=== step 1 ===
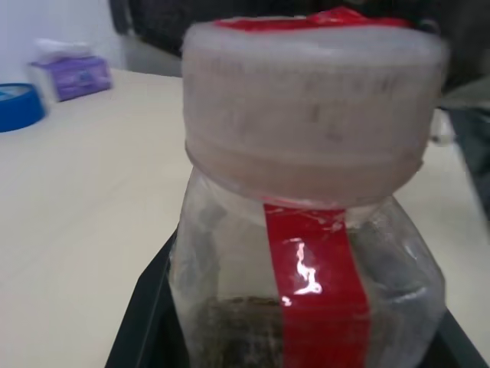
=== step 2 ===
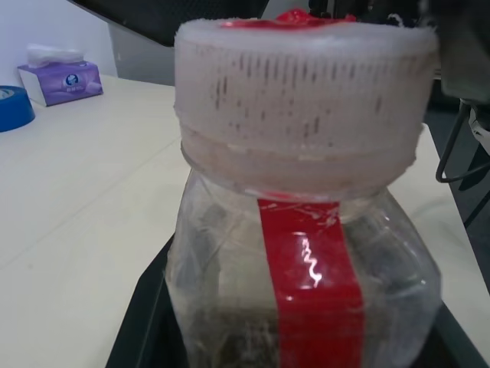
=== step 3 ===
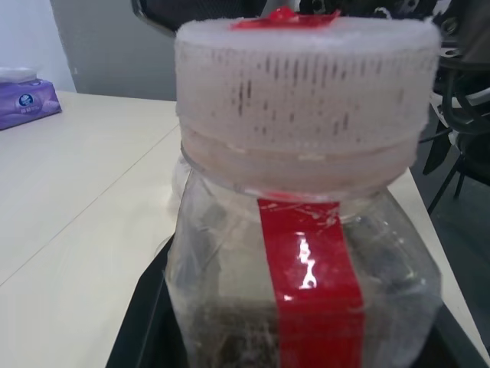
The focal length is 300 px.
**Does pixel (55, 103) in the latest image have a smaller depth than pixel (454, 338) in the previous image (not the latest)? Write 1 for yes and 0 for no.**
0

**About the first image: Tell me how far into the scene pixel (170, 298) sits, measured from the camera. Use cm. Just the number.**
6.4

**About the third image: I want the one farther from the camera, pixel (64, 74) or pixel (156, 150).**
pixel (64, 74)

